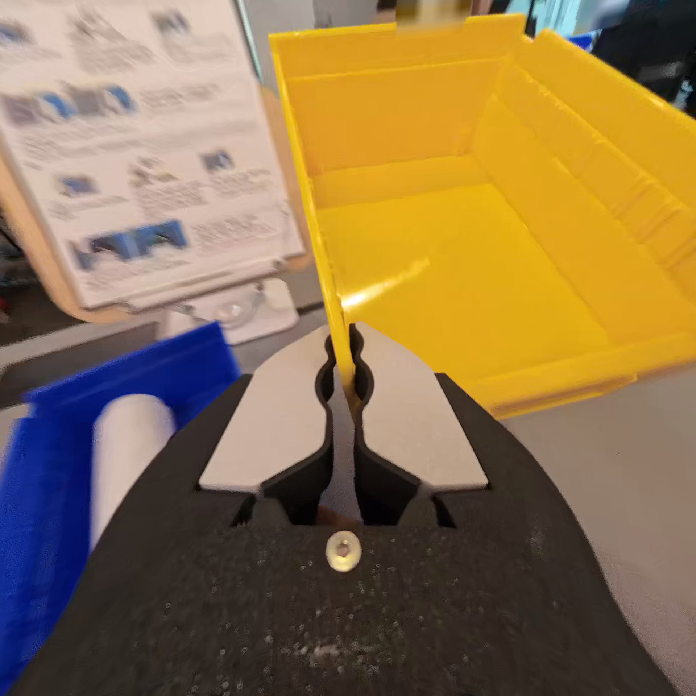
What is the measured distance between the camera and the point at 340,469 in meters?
0.33

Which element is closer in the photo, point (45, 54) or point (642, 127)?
point (642, 127)

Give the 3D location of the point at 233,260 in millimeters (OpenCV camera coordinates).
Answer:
(-156, -119, 396)

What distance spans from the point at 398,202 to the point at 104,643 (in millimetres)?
301

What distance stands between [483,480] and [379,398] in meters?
0.03

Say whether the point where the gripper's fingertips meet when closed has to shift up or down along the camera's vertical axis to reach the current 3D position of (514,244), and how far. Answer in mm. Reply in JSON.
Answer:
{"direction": "up", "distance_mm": 79}

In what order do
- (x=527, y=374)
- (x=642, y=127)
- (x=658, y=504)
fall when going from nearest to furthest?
(x=527, y=374) < (x=642, y=127) < (x=658, y=504)

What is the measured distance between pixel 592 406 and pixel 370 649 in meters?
0.43

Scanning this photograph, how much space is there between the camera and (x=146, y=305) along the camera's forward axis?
36.3cm

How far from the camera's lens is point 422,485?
6.3 cm

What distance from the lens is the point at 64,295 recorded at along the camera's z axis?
35.2 cm

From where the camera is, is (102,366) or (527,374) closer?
(527,374)

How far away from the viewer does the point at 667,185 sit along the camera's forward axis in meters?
0.16

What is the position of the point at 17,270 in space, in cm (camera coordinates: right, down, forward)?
(-261.9, -61.1, 231.4)

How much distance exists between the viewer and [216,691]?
0.119ft

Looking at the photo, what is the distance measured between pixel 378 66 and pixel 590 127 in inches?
6.35

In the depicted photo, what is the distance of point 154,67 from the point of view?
338 millimetres

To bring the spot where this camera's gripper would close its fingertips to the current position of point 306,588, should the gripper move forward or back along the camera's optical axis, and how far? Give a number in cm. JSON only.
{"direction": "back", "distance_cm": 9.8}

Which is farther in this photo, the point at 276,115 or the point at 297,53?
the point at 276,115

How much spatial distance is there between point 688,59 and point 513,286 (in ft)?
12.47

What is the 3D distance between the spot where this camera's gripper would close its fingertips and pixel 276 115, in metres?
0.39

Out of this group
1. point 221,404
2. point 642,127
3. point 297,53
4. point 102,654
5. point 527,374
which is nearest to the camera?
point 102,654

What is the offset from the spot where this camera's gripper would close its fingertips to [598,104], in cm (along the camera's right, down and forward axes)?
(16.5, -14.9, 4.8)

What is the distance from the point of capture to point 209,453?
69mm

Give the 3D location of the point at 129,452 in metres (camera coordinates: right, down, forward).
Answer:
(-0.219, 0.105, 0.293)

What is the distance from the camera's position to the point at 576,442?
0.32 meters

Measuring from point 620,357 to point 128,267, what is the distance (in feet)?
1.56
